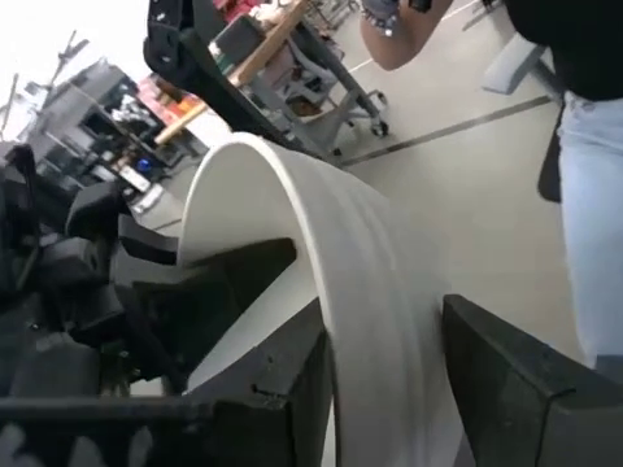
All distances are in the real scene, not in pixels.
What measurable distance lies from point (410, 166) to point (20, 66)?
3932mm

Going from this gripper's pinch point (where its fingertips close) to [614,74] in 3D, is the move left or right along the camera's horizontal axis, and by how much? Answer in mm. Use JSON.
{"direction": "right", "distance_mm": 418}

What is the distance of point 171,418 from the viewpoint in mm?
36

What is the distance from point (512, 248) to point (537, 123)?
814mm

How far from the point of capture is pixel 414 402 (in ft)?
0.304

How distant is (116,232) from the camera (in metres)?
0.226

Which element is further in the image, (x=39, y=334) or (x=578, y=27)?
(x=578, y=27)

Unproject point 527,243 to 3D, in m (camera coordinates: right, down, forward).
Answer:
(0.822, 0.037, 1.522)

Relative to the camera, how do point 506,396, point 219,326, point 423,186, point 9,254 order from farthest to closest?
point 423,186, point 219,326, point 9,254, point 506,396

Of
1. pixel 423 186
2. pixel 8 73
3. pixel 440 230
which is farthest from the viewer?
pixel 8 73

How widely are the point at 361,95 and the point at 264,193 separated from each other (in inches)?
134.31

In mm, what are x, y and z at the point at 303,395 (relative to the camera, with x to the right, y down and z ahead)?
(-1, 26, 67)

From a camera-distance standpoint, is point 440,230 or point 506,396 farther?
point 440,230

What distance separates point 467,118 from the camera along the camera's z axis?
2559 millimetres

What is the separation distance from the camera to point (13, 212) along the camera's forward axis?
0.153m

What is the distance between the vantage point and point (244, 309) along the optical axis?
7.60 inches

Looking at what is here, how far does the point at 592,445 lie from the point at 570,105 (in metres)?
0.813

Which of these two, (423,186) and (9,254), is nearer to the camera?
(9,254)

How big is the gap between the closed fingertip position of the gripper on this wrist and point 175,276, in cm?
10.3

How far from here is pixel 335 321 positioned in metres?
0.083

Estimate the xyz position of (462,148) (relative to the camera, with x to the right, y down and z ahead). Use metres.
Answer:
(0.869, -0.488, 2.341)

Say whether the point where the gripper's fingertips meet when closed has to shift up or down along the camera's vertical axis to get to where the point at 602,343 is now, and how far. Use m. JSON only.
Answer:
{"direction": "down", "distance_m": 0.159}

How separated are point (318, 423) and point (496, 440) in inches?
1.30

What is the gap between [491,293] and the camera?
148.1 centimetres

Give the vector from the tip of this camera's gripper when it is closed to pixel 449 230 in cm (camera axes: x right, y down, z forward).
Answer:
(62.6, -3.5, 180.3)

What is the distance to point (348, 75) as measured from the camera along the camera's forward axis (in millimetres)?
3343

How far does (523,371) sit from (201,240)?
0.506ft
